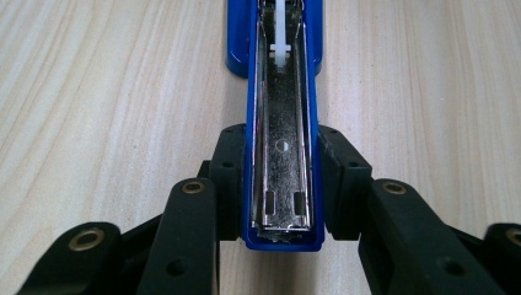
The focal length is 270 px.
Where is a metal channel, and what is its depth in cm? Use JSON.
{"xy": [283, 186], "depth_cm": 8.7}
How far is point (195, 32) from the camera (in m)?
0.15
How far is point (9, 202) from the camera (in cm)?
11.5
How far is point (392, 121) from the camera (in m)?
0.13
